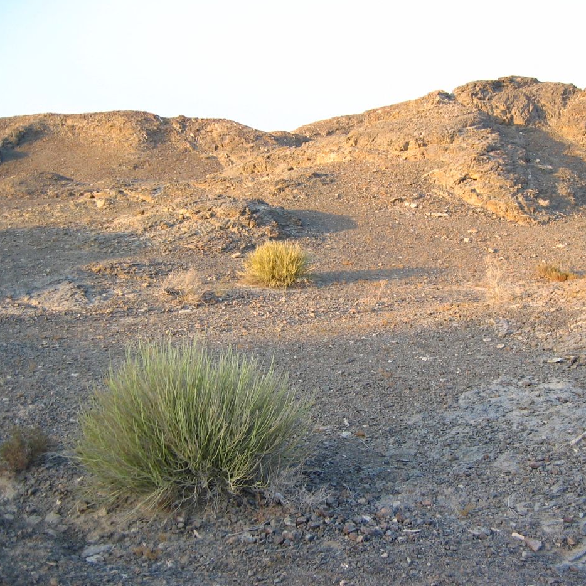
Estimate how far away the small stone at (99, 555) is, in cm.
324.0
